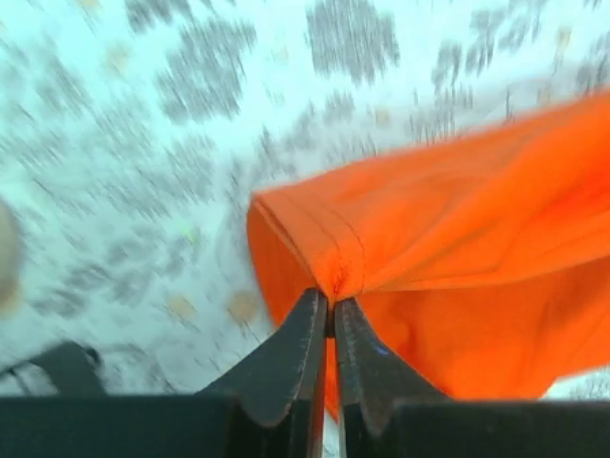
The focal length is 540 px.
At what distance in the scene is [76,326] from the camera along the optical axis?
0.324 meters

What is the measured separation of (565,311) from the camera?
0.318 m

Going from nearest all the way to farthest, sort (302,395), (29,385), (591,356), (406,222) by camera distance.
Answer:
1. (302,395)
2. (406,222)
3. (29,385)
4. (591,356)

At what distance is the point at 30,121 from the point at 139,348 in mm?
149

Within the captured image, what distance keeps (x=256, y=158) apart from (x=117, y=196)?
0.282 feet

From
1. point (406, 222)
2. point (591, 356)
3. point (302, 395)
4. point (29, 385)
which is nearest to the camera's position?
point (302, 395)

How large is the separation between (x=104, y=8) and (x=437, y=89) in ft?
0.685

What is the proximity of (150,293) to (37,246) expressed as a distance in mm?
72

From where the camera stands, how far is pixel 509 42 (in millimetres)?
338

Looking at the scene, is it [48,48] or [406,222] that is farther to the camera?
[48,48]

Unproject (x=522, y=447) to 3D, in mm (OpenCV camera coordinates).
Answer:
(13, 13, 30)

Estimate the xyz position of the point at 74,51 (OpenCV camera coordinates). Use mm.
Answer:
(-137, -106, 326)

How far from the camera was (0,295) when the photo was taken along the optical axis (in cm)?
31.8

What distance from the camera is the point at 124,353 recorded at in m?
0.325

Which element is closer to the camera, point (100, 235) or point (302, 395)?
point (302, 395)

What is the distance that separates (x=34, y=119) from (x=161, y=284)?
0.122 metres

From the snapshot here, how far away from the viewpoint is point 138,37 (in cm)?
32.7

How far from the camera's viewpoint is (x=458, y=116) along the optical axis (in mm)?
336

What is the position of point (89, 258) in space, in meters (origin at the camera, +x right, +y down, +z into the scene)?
(-0.128, 0.018, 0.325)

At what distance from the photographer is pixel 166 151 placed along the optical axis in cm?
32.7

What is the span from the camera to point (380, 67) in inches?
13.15

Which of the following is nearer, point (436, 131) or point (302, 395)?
point (302, 395)

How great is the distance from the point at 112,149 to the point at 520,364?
27.8cm
